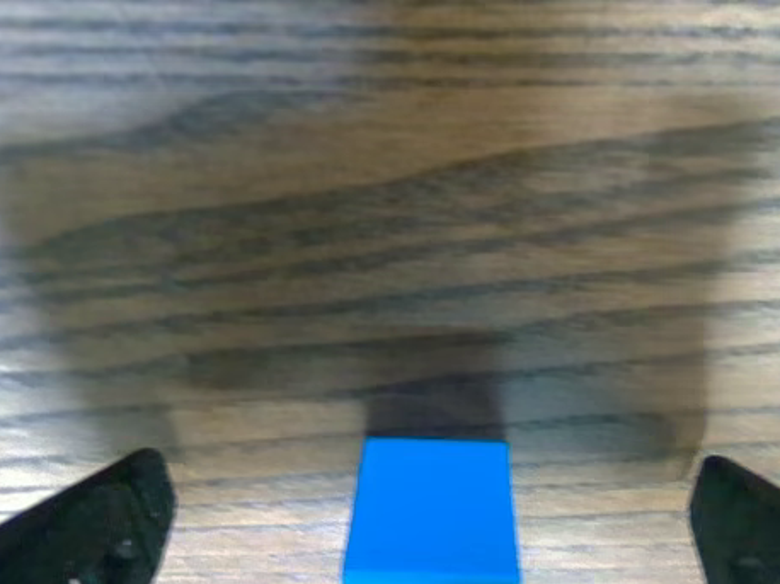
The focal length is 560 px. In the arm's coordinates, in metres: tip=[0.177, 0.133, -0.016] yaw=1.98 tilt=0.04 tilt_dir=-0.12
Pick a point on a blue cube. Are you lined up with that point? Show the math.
Blue cube: pixel (433, 521)
Where the gripper would land: (430, 483)
Offset right in the image ~ 0.001 m
Offset up in the image ~ 0.006 m, after correcting for the viewing angle (in raw pixels, the point is below the landing spot)
Image right, in the arm's axes = (cos(yaw), sin(yaw)) = (cos(1.98), sin(1.98)) = (-0.398, 0.917)
Image up, in the arm's axes = (-sin(yaw), cos(yaw)) = (-0.917, -0.398)
Move = offset right * image right + offset up * image up = 0.001 * (-0.398, 0.917) + 0.006 * (-0.917, -0.398) = (-0.006, -0.001) m
Goal = tip + move = (0.177, 0.133) + (-0.006, -0.001) = (0.171, 0.132) m
Length of the move = sqrt((-0.006)**2 + (-0.001)**2) = 0.006 m
Lined up (within 0.02 m)? 0.006 < 0.02, so yes
